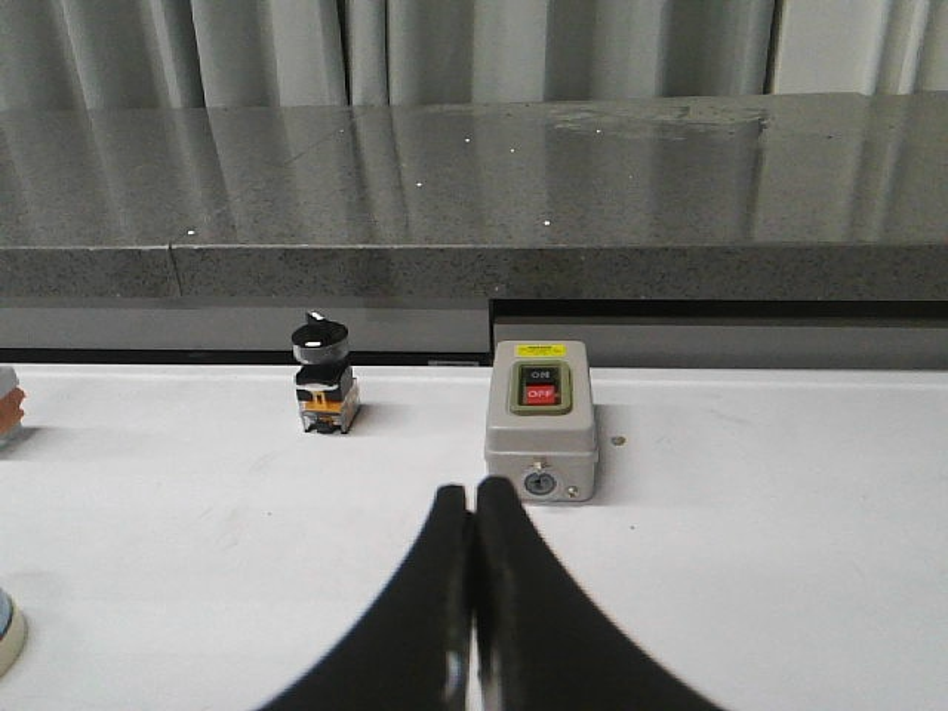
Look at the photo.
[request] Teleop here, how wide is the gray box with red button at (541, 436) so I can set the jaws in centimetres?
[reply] I'd say 5.5 cm.
